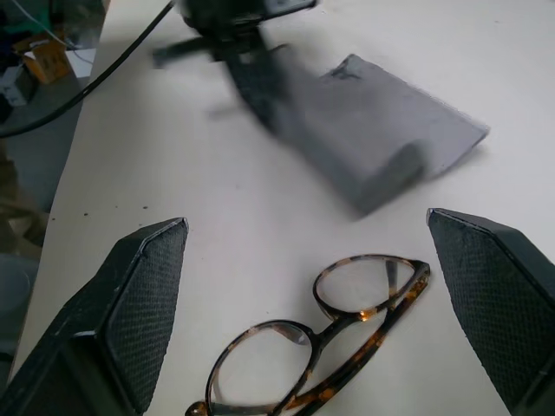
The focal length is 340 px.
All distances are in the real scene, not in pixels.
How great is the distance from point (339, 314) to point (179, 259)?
0.100 m

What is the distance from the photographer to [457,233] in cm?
8.7

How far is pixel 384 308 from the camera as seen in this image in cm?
16.9

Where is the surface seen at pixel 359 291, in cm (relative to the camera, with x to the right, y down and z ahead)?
(4.5, 4.3, 17.8)

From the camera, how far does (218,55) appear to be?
0.239 meters

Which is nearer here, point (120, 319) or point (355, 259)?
point (120, 319)

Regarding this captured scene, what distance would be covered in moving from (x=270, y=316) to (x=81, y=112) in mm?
242

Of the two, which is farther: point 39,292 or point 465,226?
point 39,292

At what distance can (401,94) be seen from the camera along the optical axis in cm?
26.5

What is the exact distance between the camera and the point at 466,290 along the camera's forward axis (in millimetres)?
83

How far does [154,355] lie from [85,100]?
0.294m

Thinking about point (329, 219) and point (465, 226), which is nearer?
point (465, 226)

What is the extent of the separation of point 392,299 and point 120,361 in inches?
5.62

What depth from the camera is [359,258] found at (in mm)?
191

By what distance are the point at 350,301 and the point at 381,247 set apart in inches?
1.55

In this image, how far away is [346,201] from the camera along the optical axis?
0.216m

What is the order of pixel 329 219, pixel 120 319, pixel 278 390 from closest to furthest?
pixel 120 319, pixel 278 390, pixel 329 219

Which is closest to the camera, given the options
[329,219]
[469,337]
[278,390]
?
[469,337]

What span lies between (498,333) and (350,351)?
9.5 centimetres

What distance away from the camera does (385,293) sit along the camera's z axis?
0.176m

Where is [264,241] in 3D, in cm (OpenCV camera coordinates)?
(-0.5, 1.9, 19.9)

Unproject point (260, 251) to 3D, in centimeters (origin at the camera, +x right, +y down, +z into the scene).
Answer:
(-0.7, 2.5, 19.4)

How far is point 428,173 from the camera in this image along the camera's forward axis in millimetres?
226
